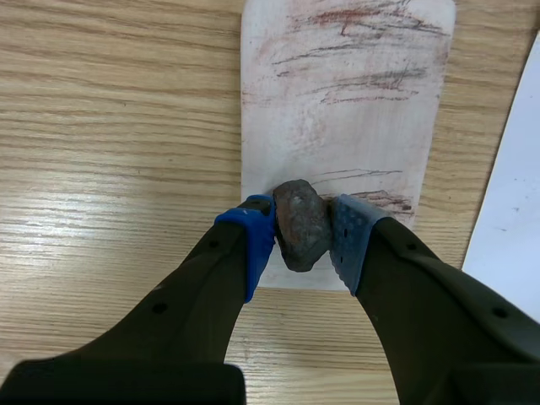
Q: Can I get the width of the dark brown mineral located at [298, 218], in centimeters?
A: 1.9 centimeters
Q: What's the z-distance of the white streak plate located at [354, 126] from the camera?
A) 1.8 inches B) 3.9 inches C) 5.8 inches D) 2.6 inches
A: B)
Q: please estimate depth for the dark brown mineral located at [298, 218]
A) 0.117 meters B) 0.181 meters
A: A)
